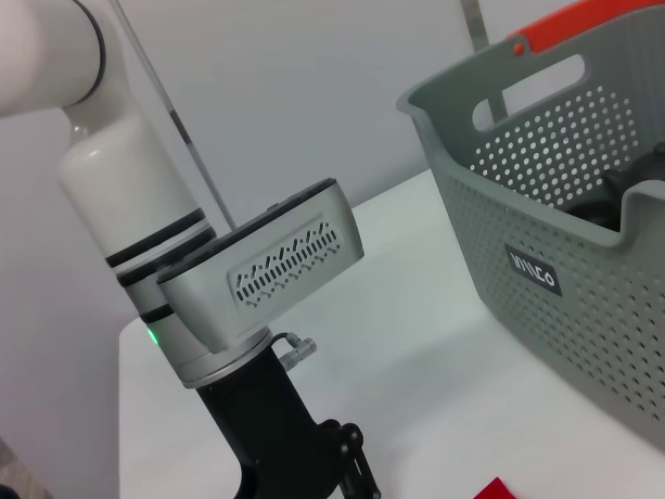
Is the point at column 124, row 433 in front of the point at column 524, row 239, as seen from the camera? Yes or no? no
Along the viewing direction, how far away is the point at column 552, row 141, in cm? roughly 58.8cm
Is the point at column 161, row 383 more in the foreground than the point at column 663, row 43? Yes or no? no
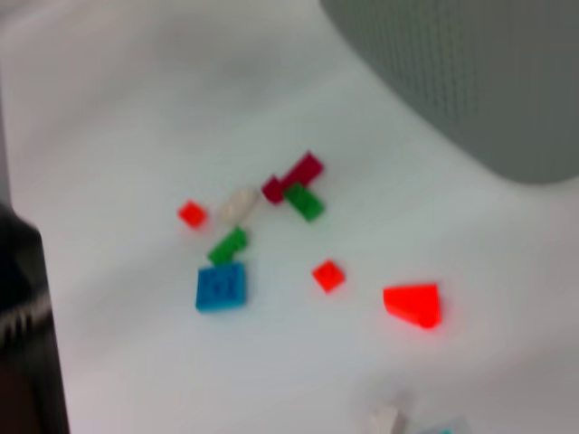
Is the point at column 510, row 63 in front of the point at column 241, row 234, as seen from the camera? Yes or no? yes
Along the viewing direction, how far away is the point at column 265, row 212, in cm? roughly 42.3cm
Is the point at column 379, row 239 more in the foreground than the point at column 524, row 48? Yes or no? no
